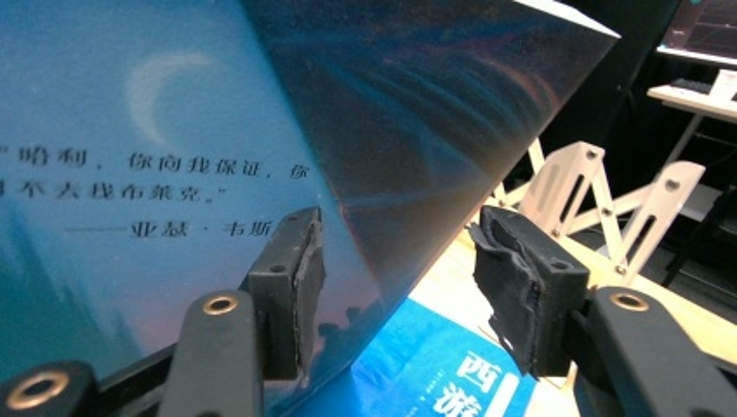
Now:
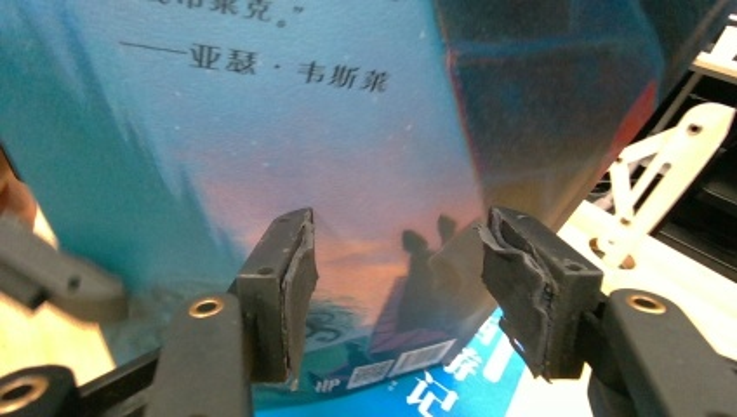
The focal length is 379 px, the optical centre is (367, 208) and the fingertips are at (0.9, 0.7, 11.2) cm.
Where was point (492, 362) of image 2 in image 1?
[492, 408]
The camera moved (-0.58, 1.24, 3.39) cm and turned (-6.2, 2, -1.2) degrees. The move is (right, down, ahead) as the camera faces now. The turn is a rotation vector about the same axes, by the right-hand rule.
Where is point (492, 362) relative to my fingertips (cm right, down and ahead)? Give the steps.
Same point in image 1: (492, 408)
Lens distortion: small
With the camera's turn undone = (492, 408) rotated by (6.2, -2, 1.2) degrees = (468, 359)
Shift in x = 468 - 492 = -24 px
Pixels from centre = 468 - 367 = 101 px
Depth = (focal length * move right - pixels from centre * move ahead) / shift = (379 * (-0.58) - 101 * 3.39) / (-24) = (-219.82 - 342.39) / (-24) = -562.21 / (-24) = 23.4 cm
Right of the camera = (x - centre x) * depth / focal length = (492 - 367) * 23.4 / 379 = 7.7 cm
Down from the camera = (y - centre y) * depth / focal length = (362 - 208) * 23.4 / 379 = 9.5 cm
Offset = (right, down, depth) - fingertips = (7.7, 9.5, 23.4) - (0.9, 0.7, 11.2) = (6.8, 8.8, 12.2) cm
Between the fingers? no
